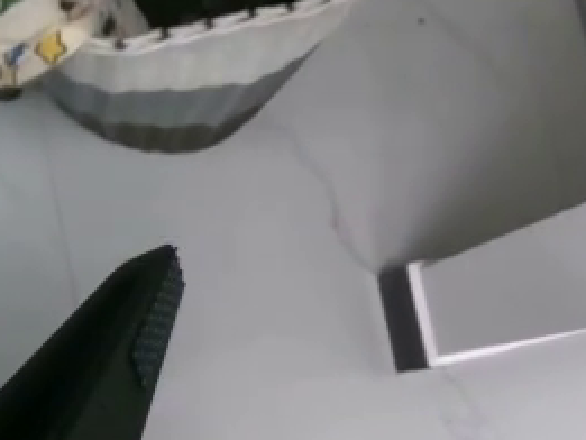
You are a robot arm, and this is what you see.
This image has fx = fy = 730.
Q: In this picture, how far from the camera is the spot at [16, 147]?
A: around 94.2 cm
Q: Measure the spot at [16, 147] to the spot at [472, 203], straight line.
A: around 66.0 cm
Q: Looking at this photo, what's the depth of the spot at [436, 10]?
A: around 121.6 cm
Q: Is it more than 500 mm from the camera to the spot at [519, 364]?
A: yes
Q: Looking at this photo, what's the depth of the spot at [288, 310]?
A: around 101.2 cm
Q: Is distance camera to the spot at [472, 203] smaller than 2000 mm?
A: yes
